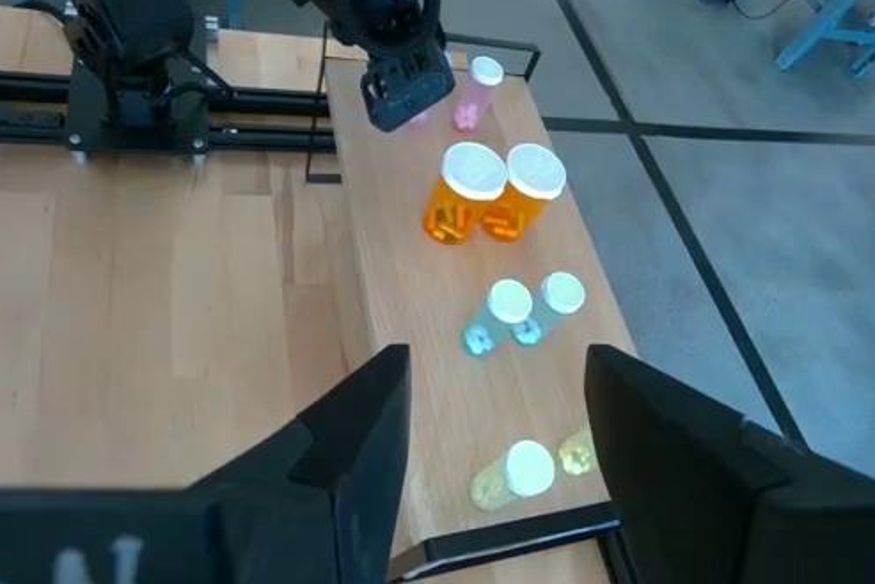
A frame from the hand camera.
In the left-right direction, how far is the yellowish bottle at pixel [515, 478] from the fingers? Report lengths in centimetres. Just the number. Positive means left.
-2.8
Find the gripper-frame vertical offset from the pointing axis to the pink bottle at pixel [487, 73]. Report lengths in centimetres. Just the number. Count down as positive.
-4.6
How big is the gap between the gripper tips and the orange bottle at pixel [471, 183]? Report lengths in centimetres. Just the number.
28.8
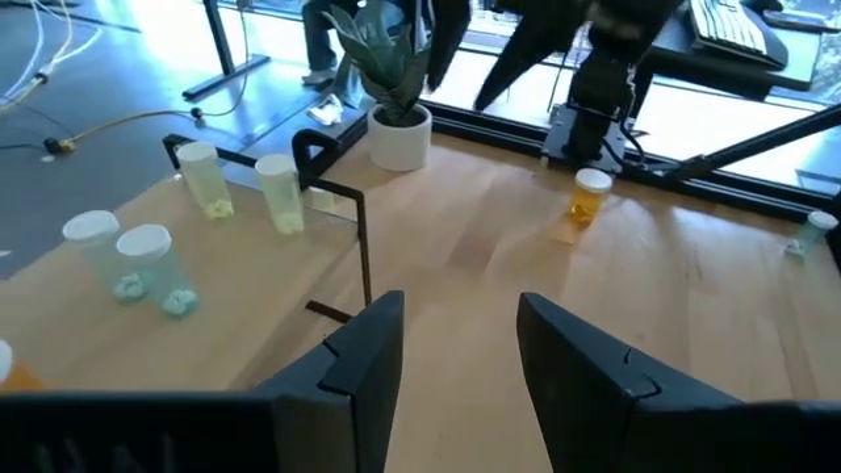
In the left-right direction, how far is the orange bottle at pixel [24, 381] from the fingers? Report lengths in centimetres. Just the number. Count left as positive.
19.7
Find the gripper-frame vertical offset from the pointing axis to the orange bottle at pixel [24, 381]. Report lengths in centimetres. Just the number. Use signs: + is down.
7.3
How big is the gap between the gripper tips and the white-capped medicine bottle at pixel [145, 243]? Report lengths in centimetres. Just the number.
22.3
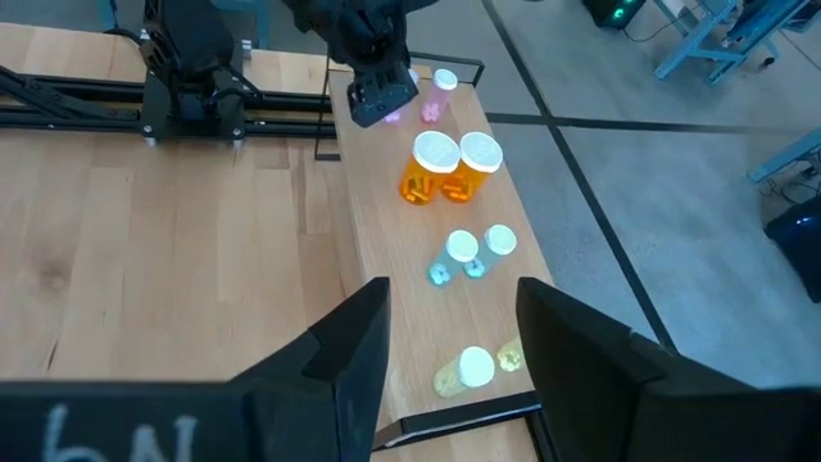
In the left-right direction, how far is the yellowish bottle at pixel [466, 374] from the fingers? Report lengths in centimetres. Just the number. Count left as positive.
-2.8
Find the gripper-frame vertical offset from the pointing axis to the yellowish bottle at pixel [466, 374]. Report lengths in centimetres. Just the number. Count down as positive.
14.1
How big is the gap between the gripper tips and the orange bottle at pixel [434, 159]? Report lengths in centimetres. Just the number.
28.8
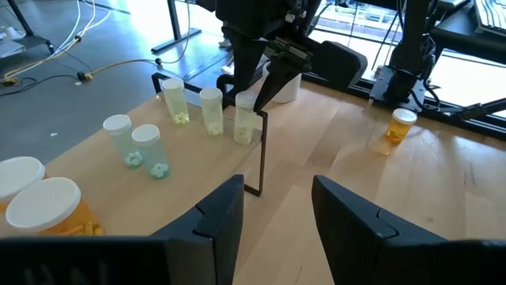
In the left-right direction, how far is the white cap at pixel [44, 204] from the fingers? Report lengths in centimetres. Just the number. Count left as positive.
17.1
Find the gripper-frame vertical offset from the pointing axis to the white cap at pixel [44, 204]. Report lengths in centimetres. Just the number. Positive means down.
5.3
